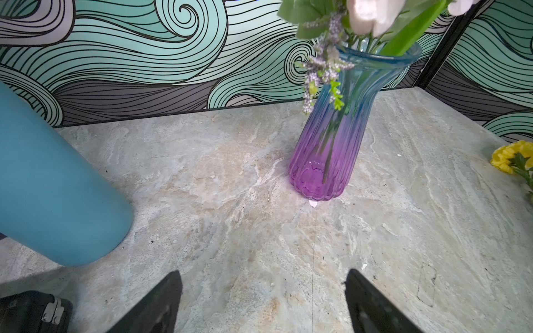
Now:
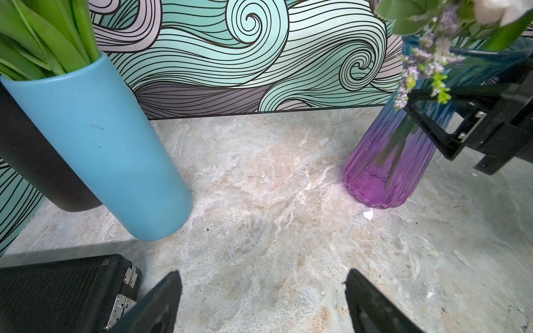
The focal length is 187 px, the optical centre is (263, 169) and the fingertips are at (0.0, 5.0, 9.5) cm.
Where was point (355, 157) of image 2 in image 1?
[296, 150]
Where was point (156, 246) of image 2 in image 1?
[90, 270]
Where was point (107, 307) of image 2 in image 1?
out of view
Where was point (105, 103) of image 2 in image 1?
out of view
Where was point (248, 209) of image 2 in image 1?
[197, 213]
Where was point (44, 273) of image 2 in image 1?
out of view
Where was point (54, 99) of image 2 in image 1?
out of view
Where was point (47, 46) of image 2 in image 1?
out of view
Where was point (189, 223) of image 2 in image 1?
[130, 238]
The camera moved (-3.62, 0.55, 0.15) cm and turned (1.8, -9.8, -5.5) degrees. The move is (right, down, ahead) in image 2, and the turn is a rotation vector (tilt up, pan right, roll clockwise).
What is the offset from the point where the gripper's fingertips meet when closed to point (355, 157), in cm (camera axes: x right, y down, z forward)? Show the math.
In image 1: (296, 150)
Lens distortion: small
Corrected for the turn = (296, 150) rotated by (-1.8, 9.8, 5.5) degrees = (332, 160)
Shift in x = 332 − 355 = -23 px
Pixels from centre = 332 − 263 = 69 px
Depth = (focal length × move right − pixels from centre × move ahead) ÷ shift = (187 × (-3.62) − 69 × 0.15) ÷ (-23) = (-676.94 − 10.35) ÷ (-23) = -687.29 ÷ (-23) = 29.9 cm
Right of the camera = (x − centre x) × depth ÷ focal length = (355 − 263) × 29.9 ÷ 187 = 14.7 cm
Down from the camera = (y − centre y) × depth ÷ focal length = (157 − 169) × 29.9 ÷ 187 = -1.9 cm
From the fingertips = (right, down, depth) − fingertips = (14.7, -1.9, 29.9) − (0.0, 5.0, 9.5) = (14.7, -6.9, 20.4) cm
Is that point where the fingertips would close? no
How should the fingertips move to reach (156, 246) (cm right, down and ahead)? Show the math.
In image 1: (90, 270)
Lens distortion: small
Corrected for the turn = (90, 270) rotated by (-1.8, 9.8, 5.5) degrees = (132, 250)
Shift in x = 132 − 156 = -24 px
Pixels from centre = 132 − 263 = -131 px
Depth = (focal length × move right − pixels from centre × move ahead) ÷ shift = (187 × (-3.62) − (-131) × 0.15) ÷ (-24) = (-676.94 − (-19.65)) ÷ (-24) = -657.29 ÷ (-24) = 27.4 cm
Right of the camera ≈ -15.7 cm
Down from the camera ≈ 10.5 cm
From the fingertips = (right, down, depth) − fingertips = (-15.7, 10.5, 27.4) − (0.0, 5.0, 9.5) = (-15.7, 5.5, 17.9) cm
Is that point where the fingertips would close? no
